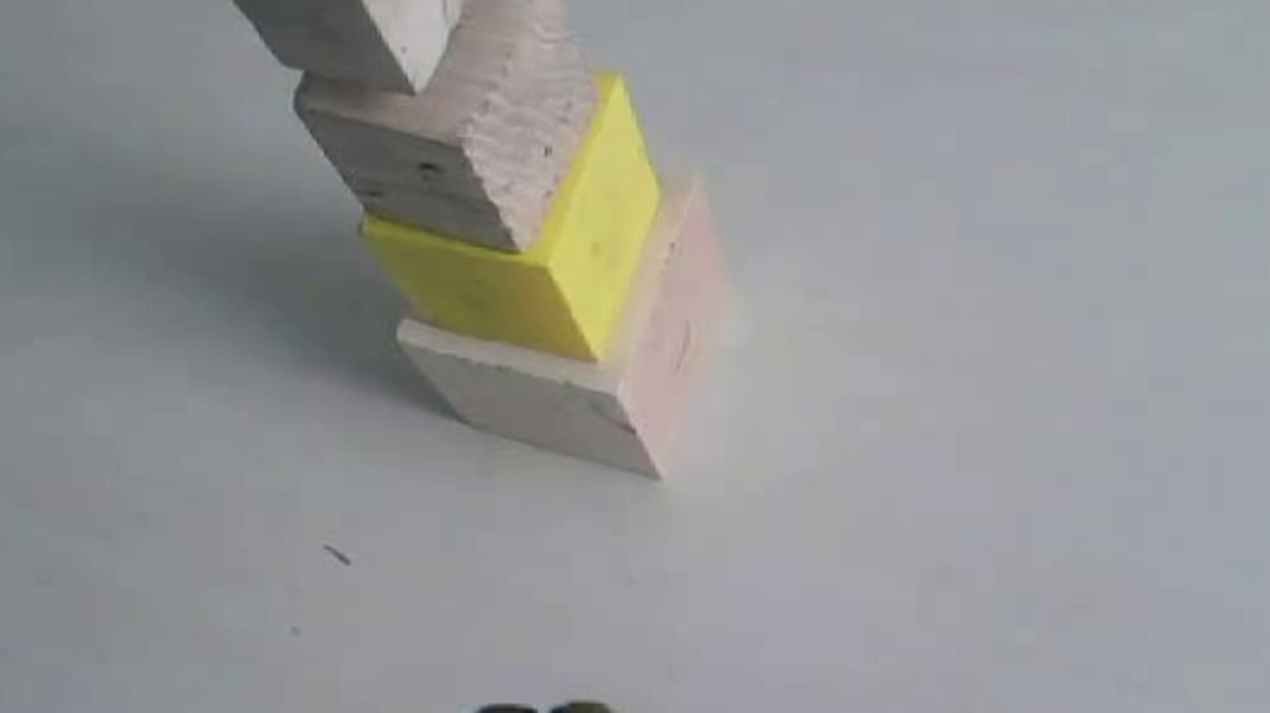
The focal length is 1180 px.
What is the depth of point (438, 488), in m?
0.450
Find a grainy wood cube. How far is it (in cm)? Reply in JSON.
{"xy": [466, 157], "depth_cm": 26.8}
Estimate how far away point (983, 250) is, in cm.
42.2
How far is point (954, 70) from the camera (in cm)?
45.0
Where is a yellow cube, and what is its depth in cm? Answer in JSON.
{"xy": [550, 296], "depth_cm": 32.3}
